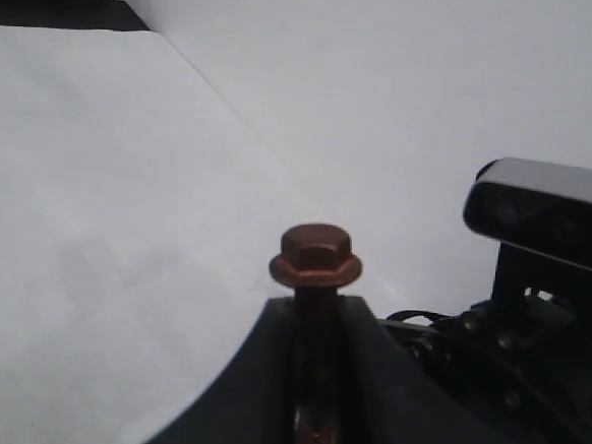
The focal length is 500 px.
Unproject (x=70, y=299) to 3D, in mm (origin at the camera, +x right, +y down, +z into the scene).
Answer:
(-168, 57, 379)

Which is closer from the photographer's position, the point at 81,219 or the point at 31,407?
the point at 31,407

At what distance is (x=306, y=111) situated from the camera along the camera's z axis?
2.174 feet

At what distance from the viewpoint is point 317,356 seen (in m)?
0.11

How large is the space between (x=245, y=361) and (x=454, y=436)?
37mm

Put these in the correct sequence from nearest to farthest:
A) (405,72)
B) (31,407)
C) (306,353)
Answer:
1. (306,353)
2. (31,407)
3. (405,72)

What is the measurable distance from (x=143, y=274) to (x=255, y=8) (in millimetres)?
391

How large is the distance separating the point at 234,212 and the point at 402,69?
0.864 feet

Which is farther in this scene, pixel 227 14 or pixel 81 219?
pixel 227 14

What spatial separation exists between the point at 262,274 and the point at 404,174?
229 millimetres

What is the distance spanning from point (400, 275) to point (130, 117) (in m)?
0.41

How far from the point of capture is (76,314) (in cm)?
37.5

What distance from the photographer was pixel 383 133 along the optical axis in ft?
2.06

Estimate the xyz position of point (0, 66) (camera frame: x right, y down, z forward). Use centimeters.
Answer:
(-28.2, -14.9, 47.7)

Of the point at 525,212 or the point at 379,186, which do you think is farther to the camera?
the point at 379,186

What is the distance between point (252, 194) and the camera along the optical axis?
0.64 meters

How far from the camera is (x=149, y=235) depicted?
0.47 m

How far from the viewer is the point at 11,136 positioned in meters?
0.43

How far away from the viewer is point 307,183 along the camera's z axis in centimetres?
70.2

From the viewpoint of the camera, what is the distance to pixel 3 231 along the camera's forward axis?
37.6cm

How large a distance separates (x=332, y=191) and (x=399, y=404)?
621 mm

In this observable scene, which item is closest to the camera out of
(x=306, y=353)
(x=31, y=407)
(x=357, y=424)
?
(x=357, y=424)

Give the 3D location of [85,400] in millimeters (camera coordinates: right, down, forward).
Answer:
(-139, 119, 341)
